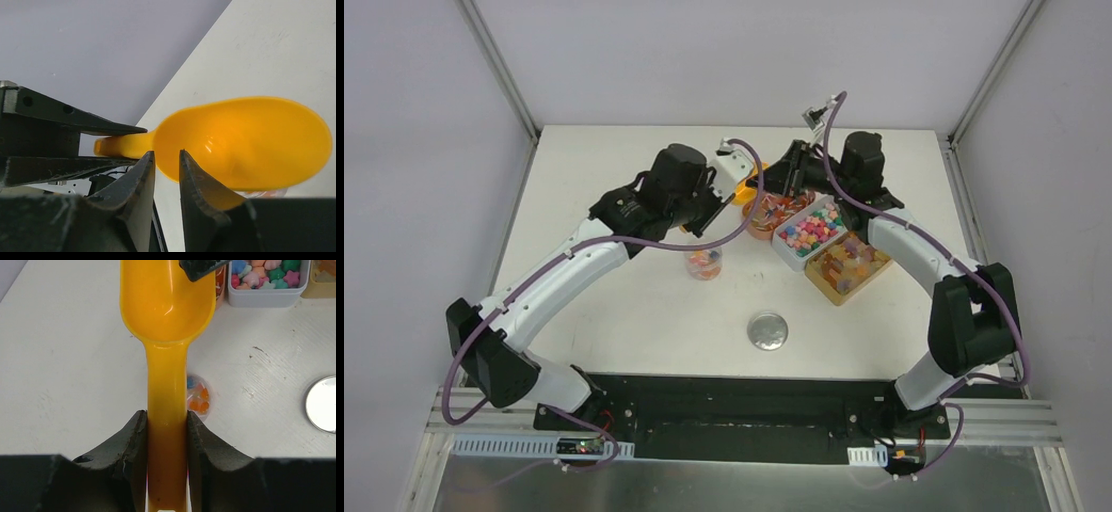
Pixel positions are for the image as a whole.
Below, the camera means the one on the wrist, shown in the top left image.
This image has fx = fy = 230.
Is the scoop at pixel (245, 141) more remote from the camera than the spot at pixel (72, 88)? Reply YES or NO.
Answer: NO
depth of the spot at pixel (229, 54)
Answer: 57.3 cm
Depth reading at the spot at pixel (329, 114)?
Answer: 33.7 cm
Estimate depth: the spot at pixel (199, 174).
Answer: 10.0 cm
What's the z-distance of the spot at pixel (212, 148) from the camera?
Answer: 17.1 cm
How much is the distance from the scoop at pixel (245, 141) to the spot at pixel (212, 148)?
Answer: 2.5 cm
Depth to the spot at pixel (104, 95), please.
Answer: 77.2 cm
